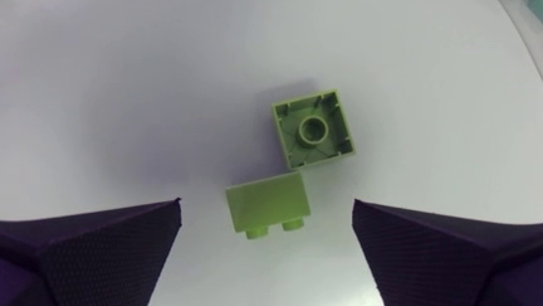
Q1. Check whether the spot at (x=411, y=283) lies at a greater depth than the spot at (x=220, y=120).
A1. No

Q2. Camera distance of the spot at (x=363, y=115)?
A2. 15cm

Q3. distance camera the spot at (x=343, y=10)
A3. 16cm

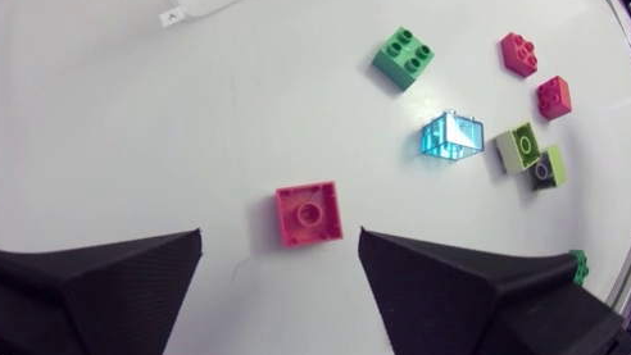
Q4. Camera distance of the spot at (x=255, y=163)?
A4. 17cm

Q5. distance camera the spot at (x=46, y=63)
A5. 16cm

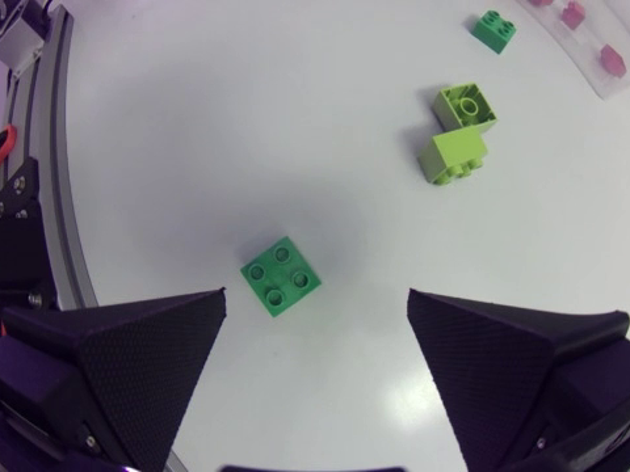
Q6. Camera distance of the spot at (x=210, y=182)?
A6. 18cm

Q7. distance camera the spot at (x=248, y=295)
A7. 17cm

